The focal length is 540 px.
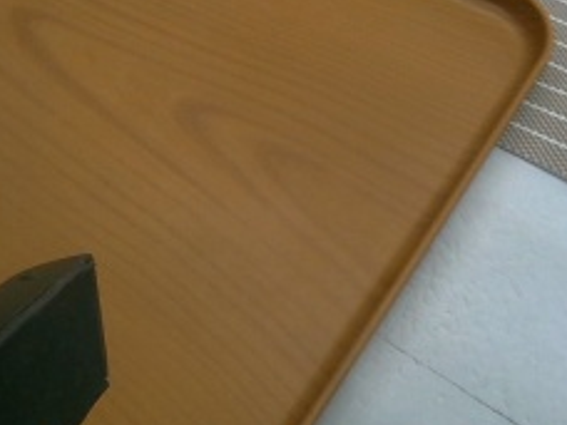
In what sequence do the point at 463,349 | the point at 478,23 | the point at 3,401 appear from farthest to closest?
the point at 478,23 → the point at 463,349 → the point at 3,401

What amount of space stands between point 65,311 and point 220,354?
100mm

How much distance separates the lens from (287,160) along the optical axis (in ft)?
0.68

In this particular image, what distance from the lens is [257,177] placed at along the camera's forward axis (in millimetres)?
203

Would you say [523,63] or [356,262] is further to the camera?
[523,63]

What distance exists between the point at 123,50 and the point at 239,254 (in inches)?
4.40

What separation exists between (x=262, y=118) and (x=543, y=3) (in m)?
0.14

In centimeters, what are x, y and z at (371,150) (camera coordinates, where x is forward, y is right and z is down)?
(20.5, 3.4, -2.3)

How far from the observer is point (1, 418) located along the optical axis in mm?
64

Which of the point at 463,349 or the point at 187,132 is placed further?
the point at 187,132

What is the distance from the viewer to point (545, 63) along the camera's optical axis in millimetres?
206

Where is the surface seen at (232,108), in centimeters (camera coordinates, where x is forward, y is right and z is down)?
(22.0, -2.0, -4.1)

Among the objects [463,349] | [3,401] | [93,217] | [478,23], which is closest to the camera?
[3,401]

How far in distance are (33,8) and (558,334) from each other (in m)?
0.26

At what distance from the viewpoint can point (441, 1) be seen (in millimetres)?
239

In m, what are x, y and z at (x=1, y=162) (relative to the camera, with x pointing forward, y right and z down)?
(0.217, -0.108, -0.019)

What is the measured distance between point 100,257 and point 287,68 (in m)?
0.11

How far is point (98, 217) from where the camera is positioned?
0.20 meters

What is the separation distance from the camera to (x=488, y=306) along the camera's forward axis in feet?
0.58

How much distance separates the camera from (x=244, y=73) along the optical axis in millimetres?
228

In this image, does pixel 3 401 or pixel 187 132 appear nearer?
pixel 3 401

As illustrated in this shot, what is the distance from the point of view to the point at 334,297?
0.18 metres

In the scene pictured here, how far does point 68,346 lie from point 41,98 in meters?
0.18
